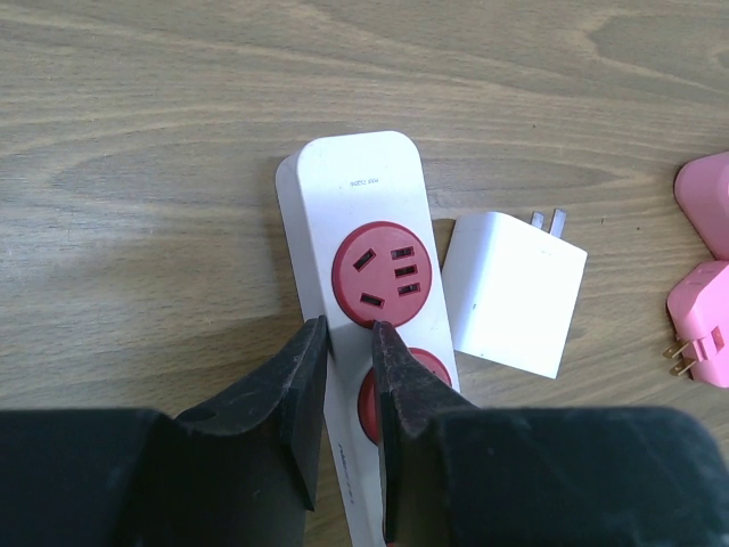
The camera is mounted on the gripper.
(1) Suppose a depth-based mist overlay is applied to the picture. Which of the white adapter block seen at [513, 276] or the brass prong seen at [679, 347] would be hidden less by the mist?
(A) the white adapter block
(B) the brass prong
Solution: (A) the white adapter block
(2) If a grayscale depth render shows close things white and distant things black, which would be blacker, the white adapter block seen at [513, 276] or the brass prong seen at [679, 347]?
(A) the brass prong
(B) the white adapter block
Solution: (A) the brass prong
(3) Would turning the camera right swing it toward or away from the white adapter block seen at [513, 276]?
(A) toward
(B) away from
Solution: (A) toward
